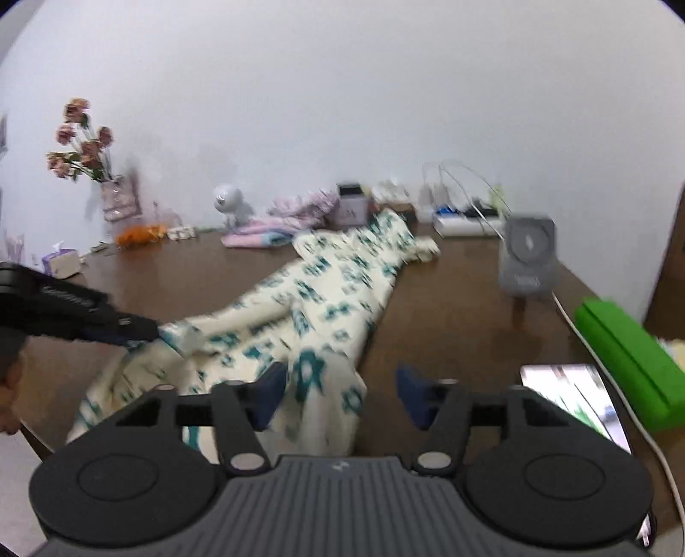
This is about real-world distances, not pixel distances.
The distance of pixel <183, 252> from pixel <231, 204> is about 201 mm.
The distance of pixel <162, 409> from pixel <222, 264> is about 514 mm.
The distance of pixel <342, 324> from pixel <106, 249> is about 1069 mm.
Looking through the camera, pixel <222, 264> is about 550 mm away.
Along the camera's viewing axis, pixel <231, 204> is 796 mm out.
